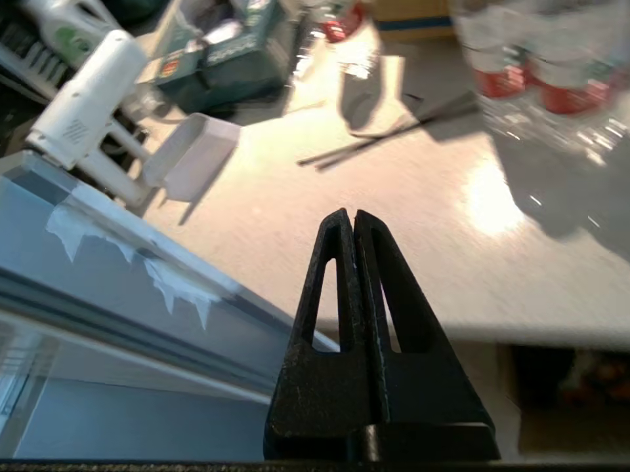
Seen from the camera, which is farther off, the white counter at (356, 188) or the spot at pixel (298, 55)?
The spot at pixel (298, 55)

